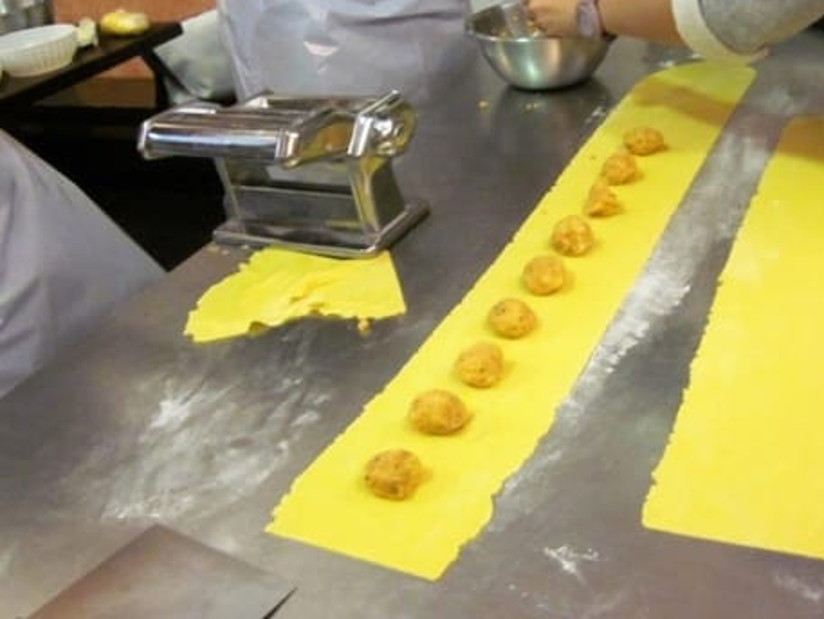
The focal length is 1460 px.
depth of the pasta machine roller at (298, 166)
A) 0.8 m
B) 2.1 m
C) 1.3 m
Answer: C
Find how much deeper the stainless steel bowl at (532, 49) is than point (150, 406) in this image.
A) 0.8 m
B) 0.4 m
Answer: B
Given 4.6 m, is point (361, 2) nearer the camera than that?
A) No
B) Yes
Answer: B
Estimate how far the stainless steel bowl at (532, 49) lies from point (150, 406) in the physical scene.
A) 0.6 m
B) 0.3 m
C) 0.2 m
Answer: A
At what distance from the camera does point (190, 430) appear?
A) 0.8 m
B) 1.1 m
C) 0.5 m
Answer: B
